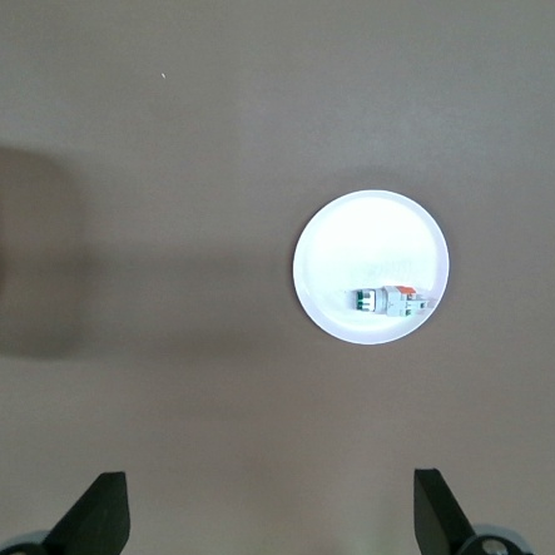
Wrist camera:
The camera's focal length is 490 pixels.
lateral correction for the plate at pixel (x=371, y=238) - 96 mm right.
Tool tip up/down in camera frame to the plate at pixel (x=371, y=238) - Up.
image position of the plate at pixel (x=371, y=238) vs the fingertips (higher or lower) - Higher.
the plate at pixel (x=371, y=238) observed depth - 576 mm.
